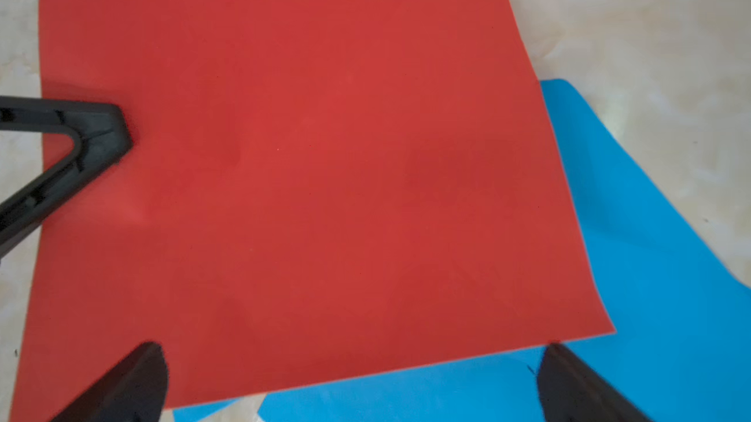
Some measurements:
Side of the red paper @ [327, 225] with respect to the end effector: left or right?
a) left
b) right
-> a
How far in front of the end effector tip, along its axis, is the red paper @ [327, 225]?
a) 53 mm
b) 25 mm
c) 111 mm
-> a
